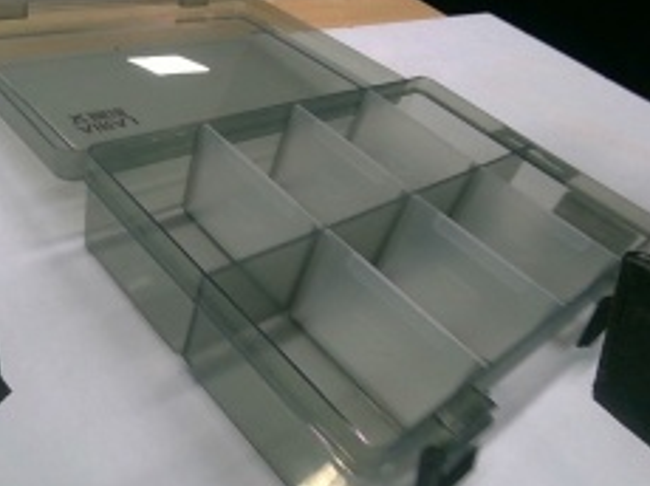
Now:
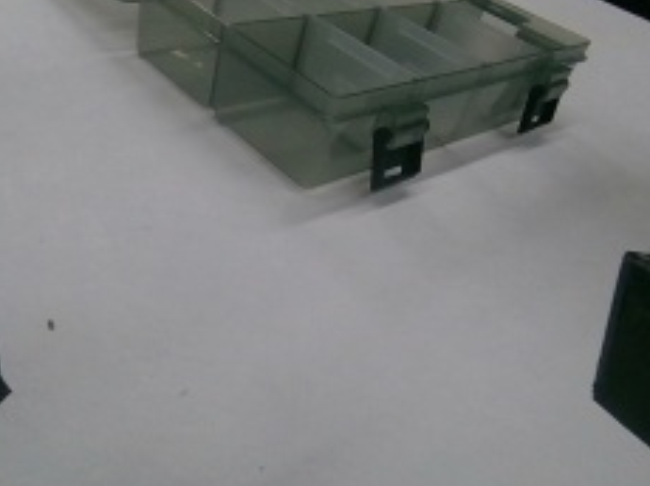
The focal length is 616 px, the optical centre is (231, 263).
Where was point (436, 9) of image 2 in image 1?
[470, 179]
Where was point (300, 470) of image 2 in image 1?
out of view
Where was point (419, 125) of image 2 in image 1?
[480, 426]
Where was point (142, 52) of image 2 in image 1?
[90, 243]
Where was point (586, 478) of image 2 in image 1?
out of view
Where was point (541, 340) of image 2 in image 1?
out of view
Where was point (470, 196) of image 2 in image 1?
[532, 479]
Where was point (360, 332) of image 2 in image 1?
out of view
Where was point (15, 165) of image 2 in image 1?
out of view
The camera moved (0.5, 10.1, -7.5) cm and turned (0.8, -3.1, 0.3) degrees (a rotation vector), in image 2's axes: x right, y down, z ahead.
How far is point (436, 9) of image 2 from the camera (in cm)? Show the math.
In image 1: (470, 179)
Lens distortion: small
Corrected for the turn = (470, 179) rotated by (-0.8, 3.1, -0.3) degrees = (508, 185)
Disparity in y = 185 - 9 = 176 px
Pixels from centre = 185 - 263 = -78 px
Depth = (focal length × move down - pixels from centre × move ahead) / disparity = (616 × 10.1 - (-78) × (-7.5)) / 176 = (6221.6 - 585) / 176 = 5636.6 / 176 = 32.0 cm
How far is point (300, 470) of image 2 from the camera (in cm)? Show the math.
In image 1: out of view, so can't triangulate
Estimated depth ≈ 15.4 cm
